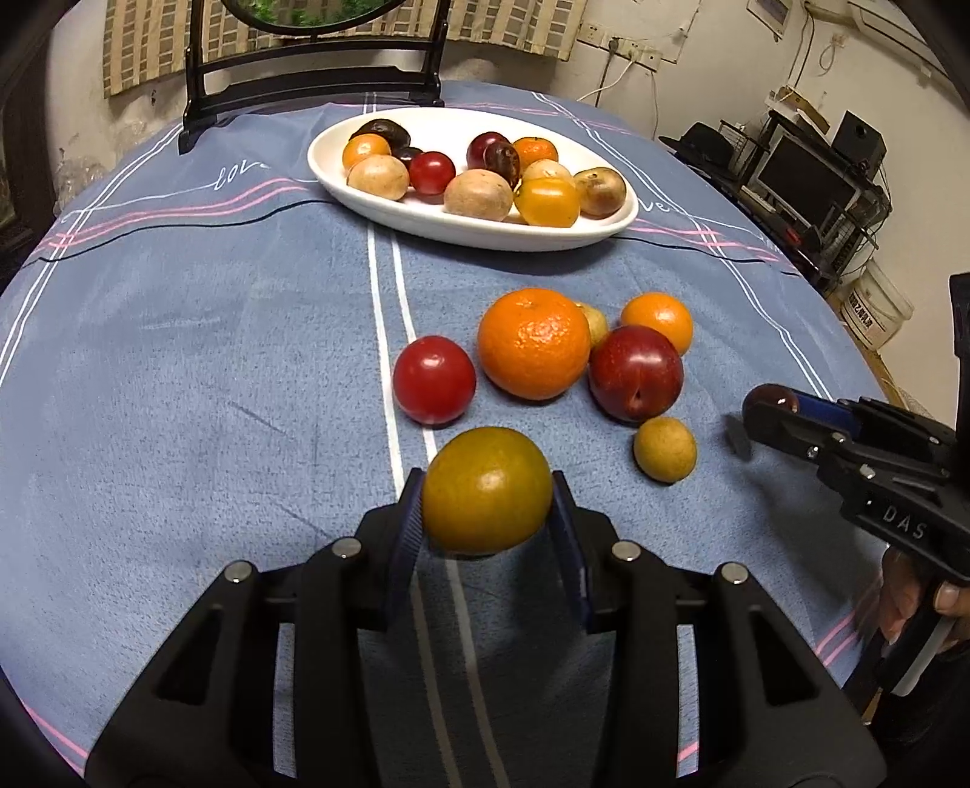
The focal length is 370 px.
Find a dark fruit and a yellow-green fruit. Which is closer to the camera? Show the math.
Dark fruit: pixel (772, 397), depth ~ 13.5 cm
Yellow-green fruit: pixel (486, 488), depth ~ 9.5 cm
Compare the depths: 9.5 < 13.5
Closer: yellow-green fruit
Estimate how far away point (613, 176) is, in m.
0.24
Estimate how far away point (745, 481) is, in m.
0.15
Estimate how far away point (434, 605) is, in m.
0.10
